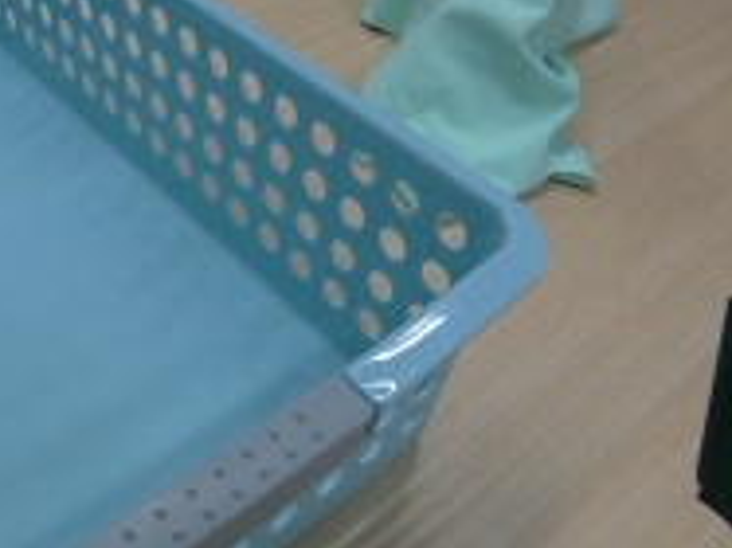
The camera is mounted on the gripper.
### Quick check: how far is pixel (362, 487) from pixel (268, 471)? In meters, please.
0.100 m

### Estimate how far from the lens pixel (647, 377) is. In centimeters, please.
27.9 cm

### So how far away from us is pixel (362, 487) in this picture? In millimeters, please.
235 mm

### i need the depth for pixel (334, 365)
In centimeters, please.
26.1 cm

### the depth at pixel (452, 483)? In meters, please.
0.241 m

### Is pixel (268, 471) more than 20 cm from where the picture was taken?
no

